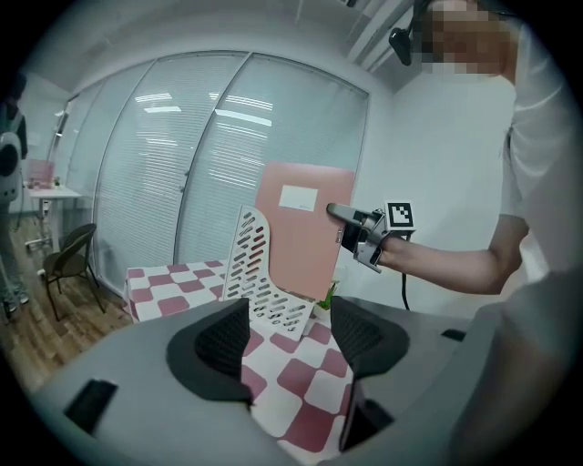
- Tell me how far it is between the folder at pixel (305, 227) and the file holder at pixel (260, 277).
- 177 mm
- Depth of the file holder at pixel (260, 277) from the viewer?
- 345 mm
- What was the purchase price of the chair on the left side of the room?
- The price of the chair cannot be determined from the photo.
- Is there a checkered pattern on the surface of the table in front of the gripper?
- Yes, the table surface displays a checkered pattern.
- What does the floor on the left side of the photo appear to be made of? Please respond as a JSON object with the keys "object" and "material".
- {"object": "floor", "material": "wood or wood-look planks"}
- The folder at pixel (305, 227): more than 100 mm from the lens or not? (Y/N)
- Y
